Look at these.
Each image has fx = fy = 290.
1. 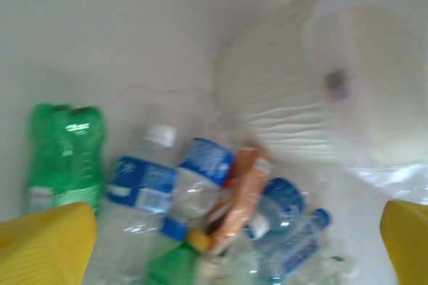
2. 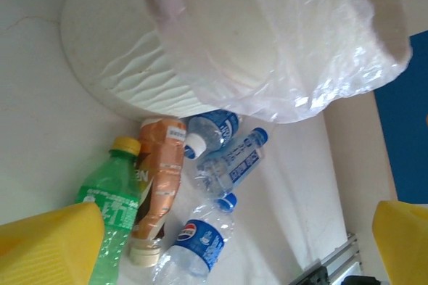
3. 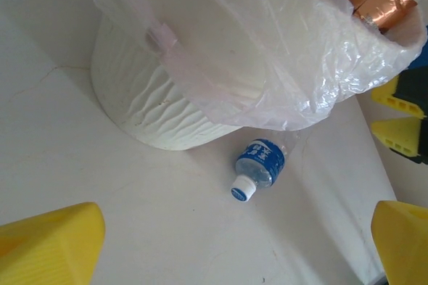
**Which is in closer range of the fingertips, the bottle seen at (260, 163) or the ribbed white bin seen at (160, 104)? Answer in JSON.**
{"estimate": "ribbed white bin"}

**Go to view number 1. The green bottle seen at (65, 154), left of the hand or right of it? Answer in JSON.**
{"estimate": "left"}

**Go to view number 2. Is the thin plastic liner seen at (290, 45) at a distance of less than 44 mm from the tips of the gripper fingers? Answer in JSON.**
{"estimate": false}

